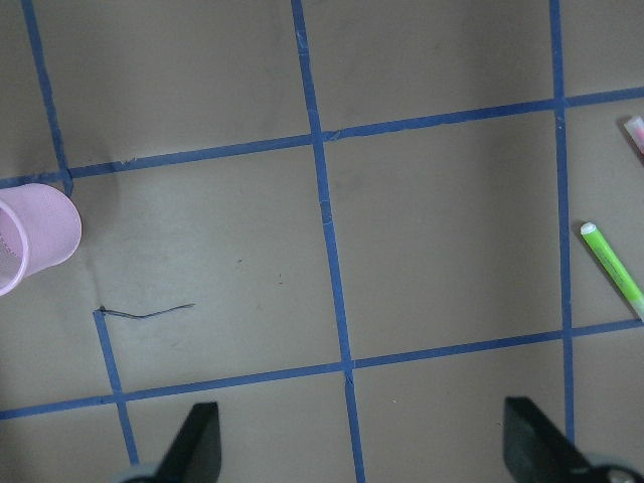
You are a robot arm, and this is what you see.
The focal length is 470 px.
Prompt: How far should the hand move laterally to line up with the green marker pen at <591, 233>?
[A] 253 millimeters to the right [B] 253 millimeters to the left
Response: [A]

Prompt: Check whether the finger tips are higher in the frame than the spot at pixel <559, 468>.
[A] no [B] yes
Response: [B]

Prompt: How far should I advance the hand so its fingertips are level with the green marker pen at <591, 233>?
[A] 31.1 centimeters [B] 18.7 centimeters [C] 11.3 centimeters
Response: [A]

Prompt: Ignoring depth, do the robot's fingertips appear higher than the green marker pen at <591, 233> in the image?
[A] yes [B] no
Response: [B]

